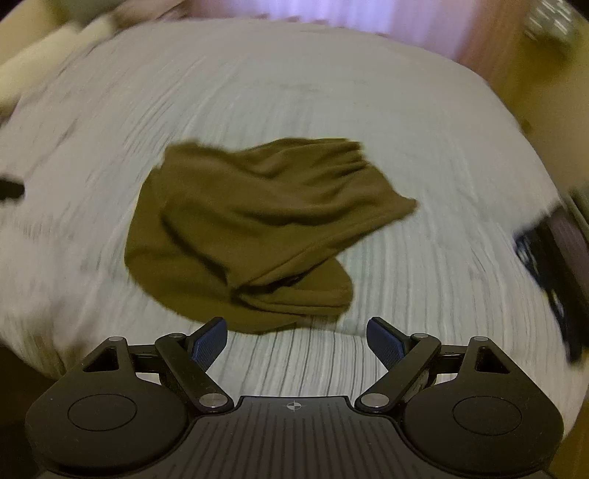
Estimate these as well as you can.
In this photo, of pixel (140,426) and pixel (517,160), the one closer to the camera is pixel (140,426).
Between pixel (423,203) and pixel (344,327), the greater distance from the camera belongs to pixel (423,203).
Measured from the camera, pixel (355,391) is 249 millimetres away.
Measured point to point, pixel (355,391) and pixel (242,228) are 212 millimetres apart.
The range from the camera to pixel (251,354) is 262 millimetres.
